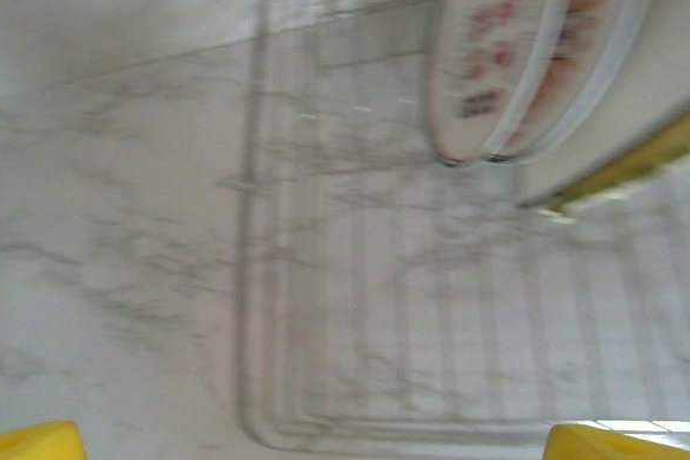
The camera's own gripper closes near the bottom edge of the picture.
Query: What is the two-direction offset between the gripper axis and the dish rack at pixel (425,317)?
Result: 8.5cm to the right / 11.2cm down
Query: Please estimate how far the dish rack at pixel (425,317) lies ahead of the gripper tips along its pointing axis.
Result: 24.0cm
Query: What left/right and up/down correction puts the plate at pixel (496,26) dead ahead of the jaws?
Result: 11.8cm to the right / 8.9cm up
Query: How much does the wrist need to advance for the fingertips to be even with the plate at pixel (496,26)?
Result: 27.3cm
